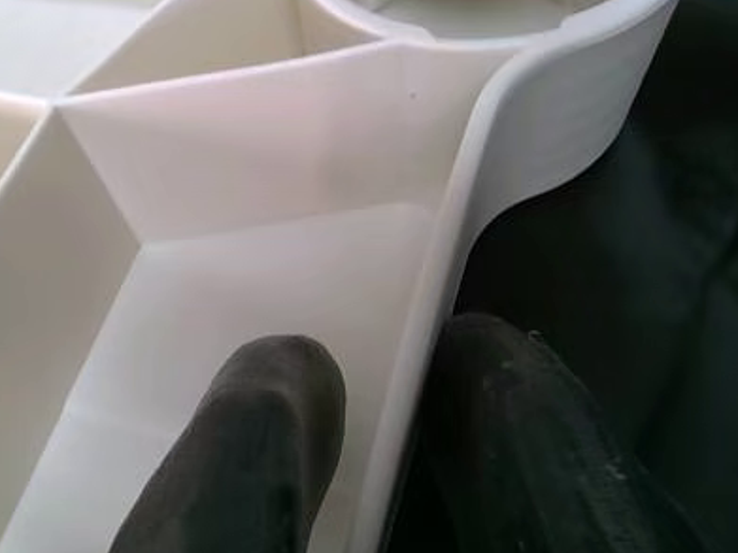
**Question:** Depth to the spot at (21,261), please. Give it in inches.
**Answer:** around 4.5 inches

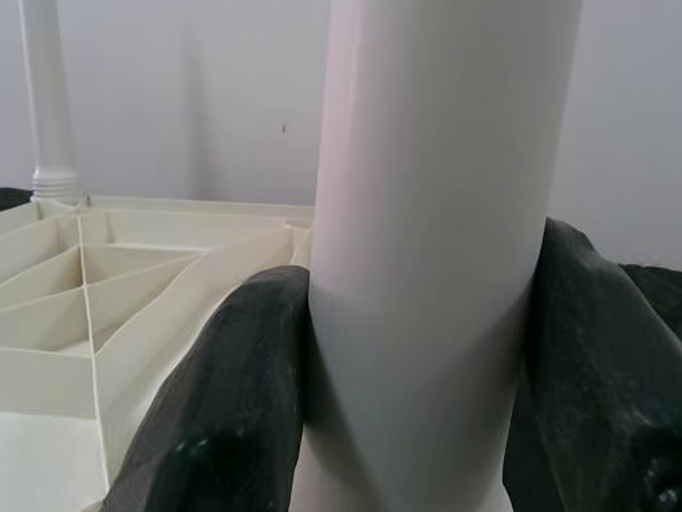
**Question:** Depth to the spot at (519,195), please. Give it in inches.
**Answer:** around 2.8 inches

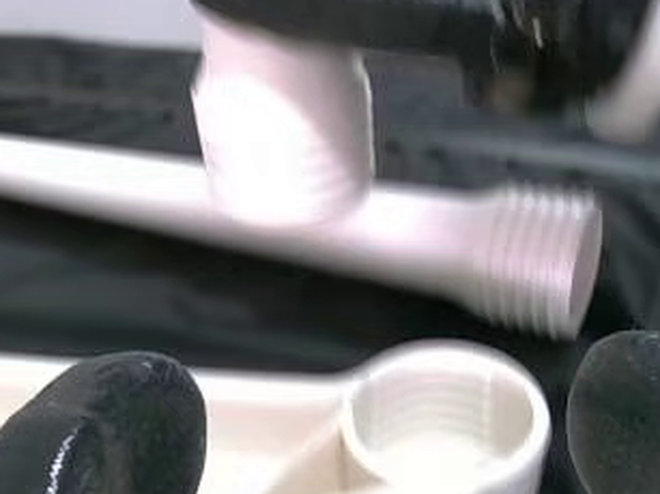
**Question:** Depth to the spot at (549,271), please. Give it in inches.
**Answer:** around 11.5 inches

